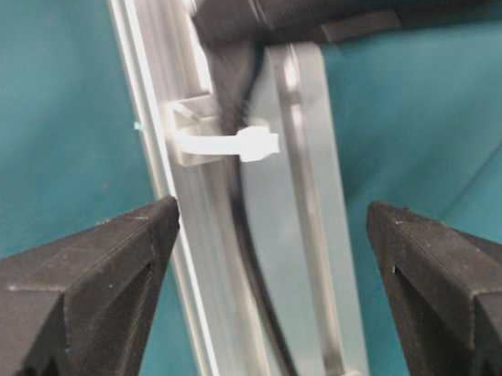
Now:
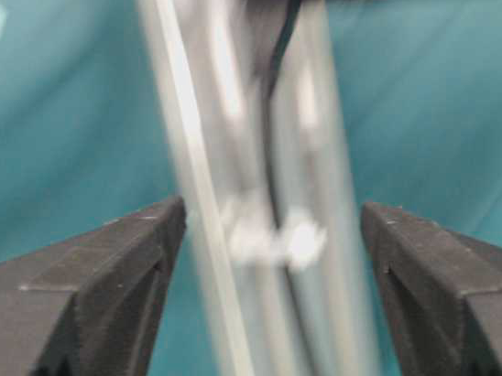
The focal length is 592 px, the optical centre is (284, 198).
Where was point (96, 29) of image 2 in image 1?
out of view
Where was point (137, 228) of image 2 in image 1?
on the gripper
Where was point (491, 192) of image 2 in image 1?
out of view
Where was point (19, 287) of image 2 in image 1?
on the gripper
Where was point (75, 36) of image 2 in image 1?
out of view
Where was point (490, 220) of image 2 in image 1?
out of view
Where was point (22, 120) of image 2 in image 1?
out of view
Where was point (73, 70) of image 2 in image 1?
out of view
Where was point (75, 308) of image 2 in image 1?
on the gripper
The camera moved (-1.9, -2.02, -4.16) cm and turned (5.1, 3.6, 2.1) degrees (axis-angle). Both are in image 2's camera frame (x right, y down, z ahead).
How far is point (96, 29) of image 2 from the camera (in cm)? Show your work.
Same point in image 1: out of view, so can't triangulate
Depth by eye ≈ 22.2 cm
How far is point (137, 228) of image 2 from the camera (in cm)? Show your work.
Same point in image 1: it moves with the camera, so can't triangulate
Depth by eye ≈ 12.3 cm
